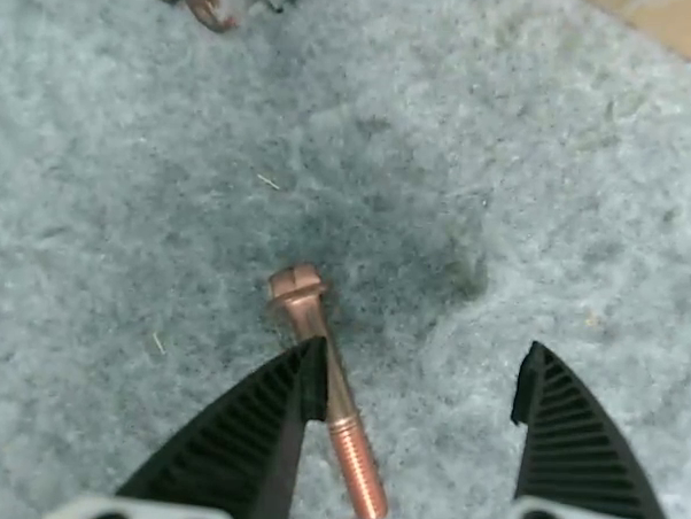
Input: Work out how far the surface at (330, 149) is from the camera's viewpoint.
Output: 16.7cm or so.
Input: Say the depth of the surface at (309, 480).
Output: 15.1cm from the camera.
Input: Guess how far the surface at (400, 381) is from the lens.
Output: The camera is 15.6cm from the surface at (400, 381).
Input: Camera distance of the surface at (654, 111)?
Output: Estimated at 17.2cm.
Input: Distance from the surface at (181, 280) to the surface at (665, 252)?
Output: It's about 15.3cm.
